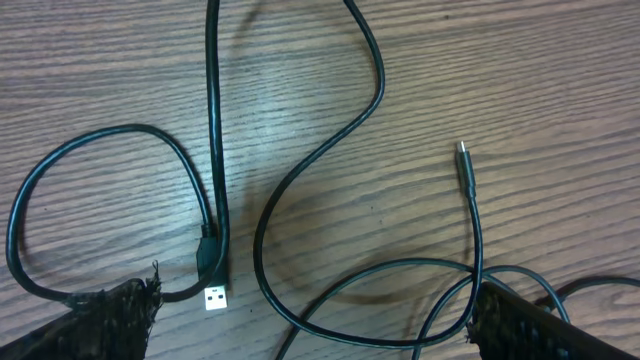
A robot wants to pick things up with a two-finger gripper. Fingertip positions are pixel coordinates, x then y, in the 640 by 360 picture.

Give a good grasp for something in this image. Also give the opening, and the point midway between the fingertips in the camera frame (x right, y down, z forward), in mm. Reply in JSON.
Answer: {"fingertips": [[524, 300], [548, 265]], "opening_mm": 29, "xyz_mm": [149, 70, 217]}

